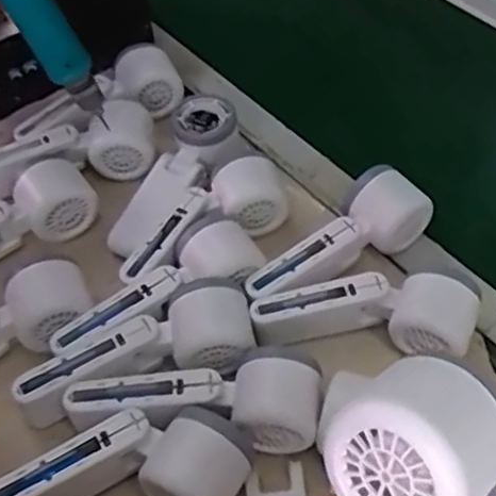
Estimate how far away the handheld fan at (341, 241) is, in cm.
54.6
